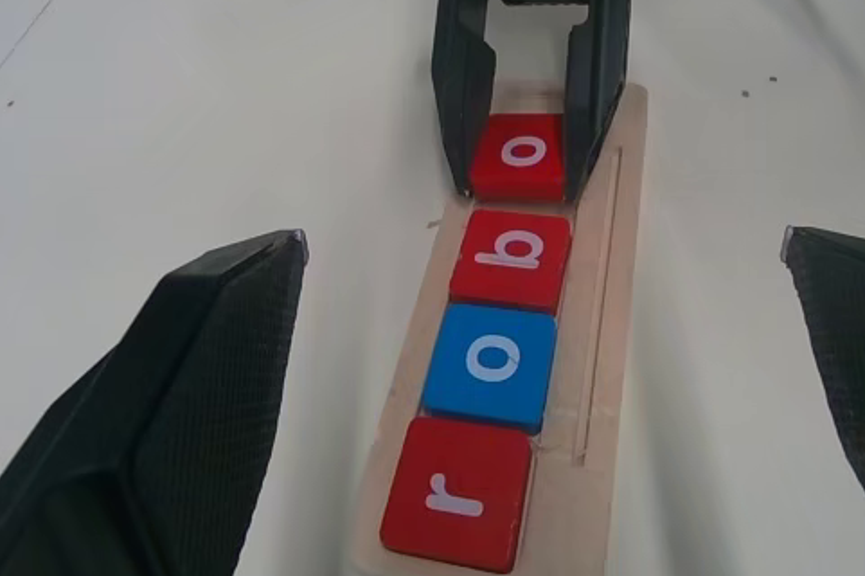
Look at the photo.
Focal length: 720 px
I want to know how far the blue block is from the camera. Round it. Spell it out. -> eighteen centimetres
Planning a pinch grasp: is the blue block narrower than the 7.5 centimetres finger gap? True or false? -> true
